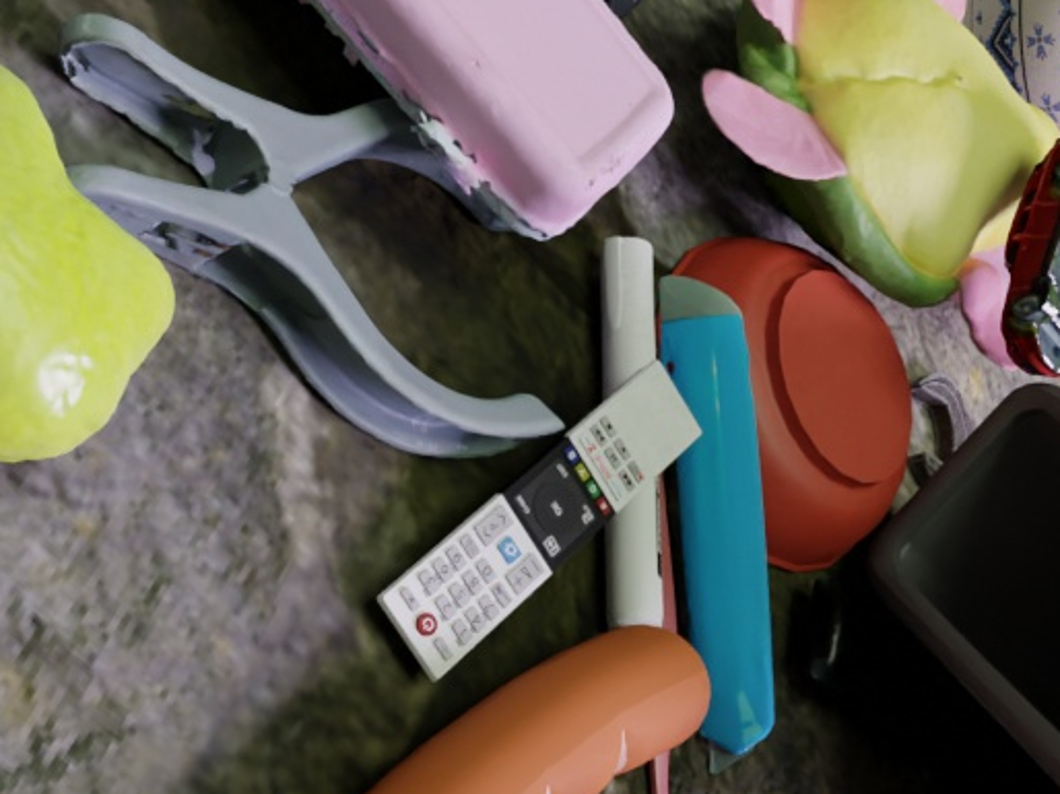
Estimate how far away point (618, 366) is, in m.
0.578
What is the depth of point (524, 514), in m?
0.532
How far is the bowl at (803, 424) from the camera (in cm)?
65.7
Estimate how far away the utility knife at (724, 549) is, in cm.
59.7
